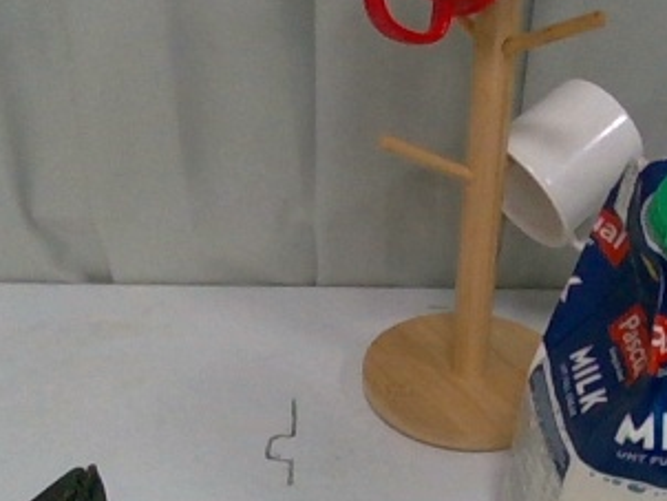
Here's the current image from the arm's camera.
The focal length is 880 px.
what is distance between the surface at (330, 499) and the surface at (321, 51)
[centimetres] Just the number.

24.5

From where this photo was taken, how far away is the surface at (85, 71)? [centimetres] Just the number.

51.7

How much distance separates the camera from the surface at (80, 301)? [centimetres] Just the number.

61.9

